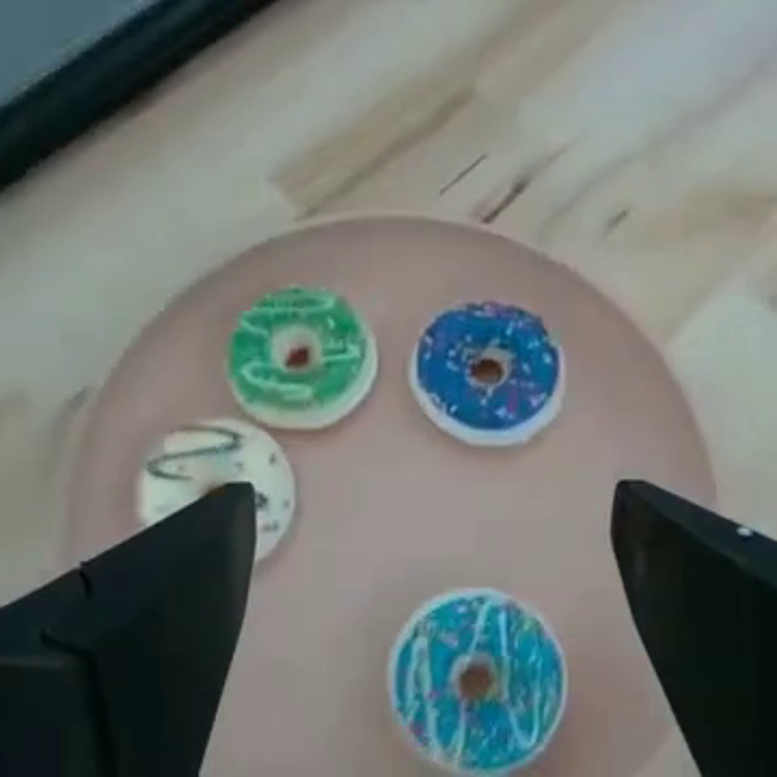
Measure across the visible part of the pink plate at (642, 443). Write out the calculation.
Actual size ≈ 18.8 cm
Edge pixels: (70, 496), (713, 496)
Apparent size = 713 - 70 = 643 px
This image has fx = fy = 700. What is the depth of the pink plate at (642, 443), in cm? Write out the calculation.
Distance = focal length · actual size / apparent size = 700 · 18.8 / 643 = 20.5 cm
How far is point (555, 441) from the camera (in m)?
0.225
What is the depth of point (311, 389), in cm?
21.8
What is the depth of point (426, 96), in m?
0.286
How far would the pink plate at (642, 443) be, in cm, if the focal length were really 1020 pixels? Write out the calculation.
Distance = focal length · actual size / apparent size = 1020 · 18.8 / 643 = 29.8 cm
